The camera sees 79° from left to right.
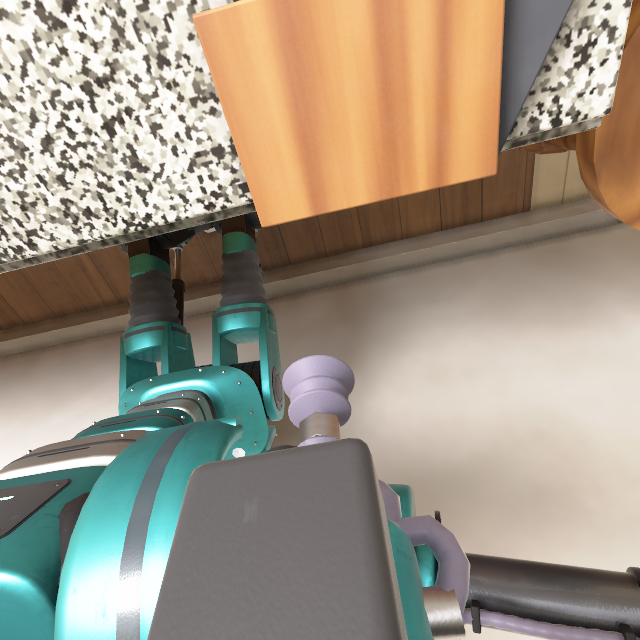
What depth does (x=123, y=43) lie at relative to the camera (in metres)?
0.229

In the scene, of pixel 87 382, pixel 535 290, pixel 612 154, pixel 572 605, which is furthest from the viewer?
pixel 87 382

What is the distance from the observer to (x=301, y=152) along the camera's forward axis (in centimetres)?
24.0

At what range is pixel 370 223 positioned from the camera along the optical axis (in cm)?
126.6

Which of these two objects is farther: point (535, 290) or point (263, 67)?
point (535, 290)

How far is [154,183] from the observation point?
277 millimetres

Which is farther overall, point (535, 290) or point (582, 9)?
point (535, 290)

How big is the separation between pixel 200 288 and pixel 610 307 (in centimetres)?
119.8

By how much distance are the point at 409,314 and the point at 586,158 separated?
1.929ft

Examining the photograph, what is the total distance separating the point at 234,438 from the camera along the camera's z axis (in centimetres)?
26.1

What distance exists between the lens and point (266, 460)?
0.064 metres

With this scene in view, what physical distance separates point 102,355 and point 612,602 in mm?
1389

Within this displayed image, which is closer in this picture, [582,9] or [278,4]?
[278,4]

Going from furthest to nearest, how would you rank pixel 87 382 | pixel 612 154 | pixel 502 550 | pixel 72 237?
pixel 87 382 > pixel 502 550 > pixel 612 154 > pixel 72 237

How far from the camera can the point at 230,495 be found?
0.061 meters

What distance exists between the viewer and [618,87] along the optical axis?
469 mm

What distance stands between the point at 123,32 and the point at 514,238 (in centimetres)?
122.1

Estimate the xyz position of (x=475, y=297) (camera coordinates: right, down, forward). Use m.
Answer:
(0.427, -0.062, 1.066)

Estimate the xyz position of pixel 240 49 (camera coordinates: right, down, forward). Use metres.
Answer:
(-0.043, -0.146, 0.209)

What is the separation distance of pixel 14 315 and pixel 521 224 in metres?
1.799

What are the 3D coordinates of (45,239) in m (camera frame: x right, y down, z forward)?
(-0.212, -0.062, 0.300)

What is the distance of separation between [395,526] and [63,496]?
29.1 centimetres

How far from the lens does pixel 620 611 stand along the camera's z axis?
0.181m
